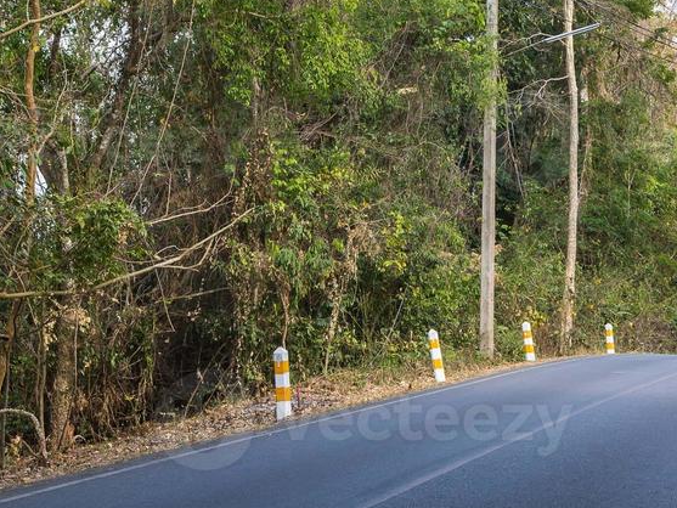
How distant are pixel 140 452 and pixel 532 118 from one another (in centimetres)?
2584

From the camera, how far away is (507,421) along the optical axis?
14.9 metres

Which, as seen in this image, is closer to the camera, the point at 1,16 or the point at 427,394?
the point at 1,16

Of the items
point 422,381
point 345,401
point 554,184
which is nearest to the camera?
point 345,401

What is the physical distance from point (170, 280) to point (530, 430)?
7.75m

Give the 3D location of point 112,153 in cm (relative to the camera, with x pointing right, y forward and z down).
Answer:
(-331, 1817, -147)

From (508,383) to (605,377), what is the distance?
208 centimetres

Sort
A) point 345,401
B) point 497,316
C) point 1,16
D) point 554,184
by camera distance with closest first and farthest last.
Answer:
point 1,16 → point 345,401 → point 497,316 → point 554,184

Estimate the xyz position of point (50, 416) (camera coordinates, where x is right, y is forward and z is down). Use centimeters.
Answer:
(-400, 1741, 224)

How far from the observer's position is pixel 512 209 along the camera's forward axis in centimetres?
3707

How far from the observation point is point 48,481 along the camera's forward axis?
11200 mm

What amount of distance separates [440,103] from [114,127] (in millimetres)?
11185

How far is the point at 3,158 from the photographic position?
13.7 metres

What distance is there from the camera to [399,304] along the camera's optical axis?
84.5ft

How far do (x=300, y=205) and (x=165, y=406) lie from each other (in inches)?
161

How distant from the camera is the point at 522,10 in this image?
115 feet

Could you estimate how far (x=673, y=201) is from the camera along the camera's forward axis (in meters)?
41.0

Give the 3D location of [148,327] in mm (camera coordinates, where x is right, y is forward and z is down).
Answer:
(-2910, 19217, 1117)

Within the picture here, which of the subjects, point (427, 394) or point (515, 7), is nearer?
point (427, 394)

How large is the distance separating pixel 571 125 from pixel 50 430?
21.3 meters

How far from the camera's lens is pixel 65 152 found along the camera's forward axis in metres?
16.5

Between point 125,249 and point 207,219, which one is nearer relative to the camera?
point 125,249

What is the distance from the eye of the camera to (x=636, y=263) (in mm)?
40630
